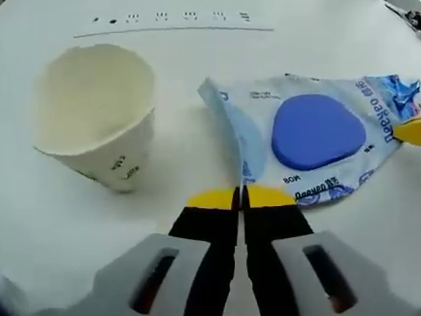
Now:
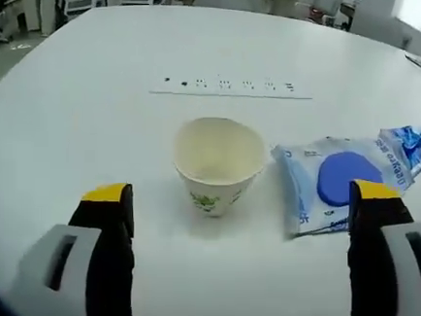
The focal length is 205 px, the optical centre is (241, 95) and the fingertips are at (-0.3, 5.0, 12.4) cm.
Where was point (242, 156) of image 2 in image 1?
[131, 99]
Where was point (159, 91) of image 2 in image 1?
[85, 34]
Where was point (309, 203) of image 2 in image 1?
[260, 165]
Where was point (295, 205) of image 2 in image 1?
[238, 169]
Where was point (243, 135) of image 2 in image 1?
[128, 66]
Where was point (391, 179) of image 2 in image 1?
[376, 133]
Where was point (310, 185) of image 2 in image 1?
[261, 138]
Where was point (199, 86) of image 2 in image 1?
[129, 21]
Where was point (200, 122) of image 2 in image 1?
[69, 57]
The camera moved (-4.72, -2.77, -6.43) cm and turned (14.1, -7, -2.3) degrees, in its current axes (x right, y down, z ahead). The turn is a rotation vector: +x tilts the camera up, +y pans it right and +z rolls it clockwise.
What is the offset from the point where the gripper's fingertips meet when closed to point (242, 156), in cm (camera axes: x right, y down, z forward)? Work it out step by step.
Match in image 1: (131, 99)
Lens distortion: too large to triangulate
Estimated depth ≈ 17.1 cm
Right of the camera = (x - centre x) × depth / focal length = (242 - 241) × 17.1 / 205 = 0.1 cm
Down from the camera = (y - centre y) × depth / focal length = (156 - 95) × 17.1 / 205 = 5.1 cm
From the fingertips = (right, down, depth) - fingertips = (0.1, 5.1, 17.1) - (-0.3, 5.0, 12.4) = (0.4, 0.1, 4.7) cm
Between the fingers? no
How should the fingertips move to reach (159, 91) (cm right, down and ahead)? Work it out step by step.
Match in image 1: (85, 34)
Lens distortion: too large to triangulate
Estimated depth ≈ 31.3 cm
Right of the camera ≈ -13.2 cm
Down from the camera ≈ -0.5 cm
From the fingertips = (right, down, depth) - fingertips = (-13.2, -0.5, 31.3) - (-0.3, 5.0, 12.4) = (-12.9, -5.5, 18.9) cm
Between the fingers? no
